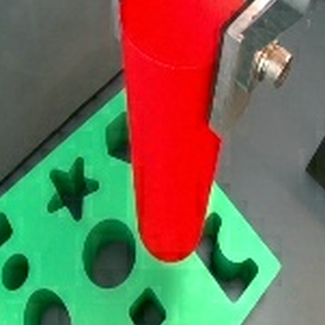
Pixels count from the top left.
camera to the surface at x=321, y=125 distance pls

0.459 metres.

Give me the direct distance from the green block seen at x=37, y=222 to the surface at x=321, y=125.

0.372 metres.

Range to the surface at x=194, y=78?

0.128 metres.

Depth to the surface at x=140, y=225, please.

0.239 metres.

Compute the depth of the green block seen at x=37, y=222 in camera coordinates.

0.348 metres.

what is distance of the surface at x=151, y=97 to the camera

0.139 metres.

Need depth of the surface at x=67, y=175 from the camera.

0.375 metres.

